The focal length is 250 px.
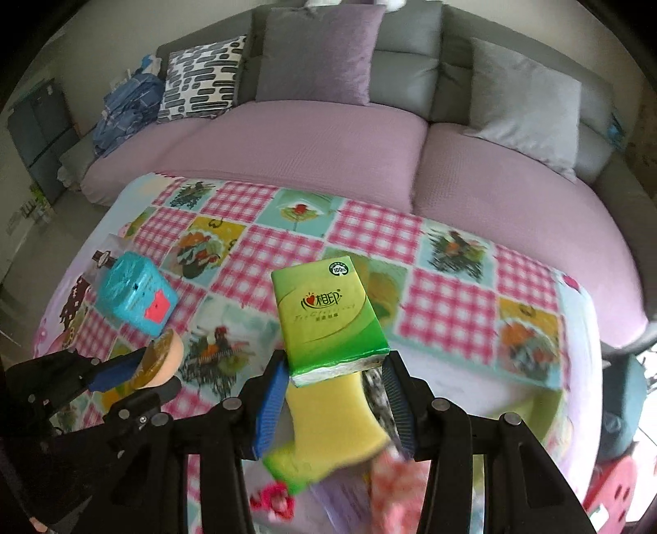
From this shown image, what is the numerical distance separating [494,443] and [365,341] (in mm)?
73

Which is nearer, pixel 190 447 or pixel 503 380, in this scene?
pixel 190 447

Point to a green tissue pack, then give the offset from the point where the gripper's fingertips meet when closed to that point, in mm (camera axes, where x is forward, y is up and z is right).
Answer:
(324,314), offset (-6, 25, -5)

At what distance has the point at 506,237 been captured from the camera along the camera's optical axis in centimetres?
35.7

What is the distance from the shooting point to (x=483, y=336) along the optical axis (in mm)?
262

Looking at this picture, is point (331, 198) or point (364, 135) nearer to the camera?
point (331, 198)

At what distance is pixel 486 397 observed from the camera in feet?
0.72

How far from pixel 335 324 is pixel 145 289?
0.25 metres

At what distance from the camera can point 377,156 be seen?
478 millimetres

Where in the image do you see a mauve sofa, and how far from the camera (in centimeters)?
[308,136], 52.2 centimeters

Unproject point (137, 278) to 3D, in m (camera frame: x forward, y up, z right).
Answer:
(0.224, 0.013, -0.221)

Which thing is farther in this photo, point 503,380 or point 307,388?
point 503,380

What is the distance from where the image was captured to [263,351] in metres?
0.27

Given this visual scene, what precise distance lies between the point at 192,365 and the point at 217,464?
25.3 cm

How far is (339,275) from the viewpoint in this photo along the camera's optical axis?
139 mm

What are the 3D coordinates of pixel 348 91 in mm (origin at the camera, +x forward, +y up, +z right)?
(592, 601, 48)

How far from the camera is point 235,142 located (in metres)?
0.54

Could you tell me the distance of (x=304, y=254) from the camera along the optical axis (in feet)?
1.10

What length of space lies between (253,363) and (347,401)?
12.9cm
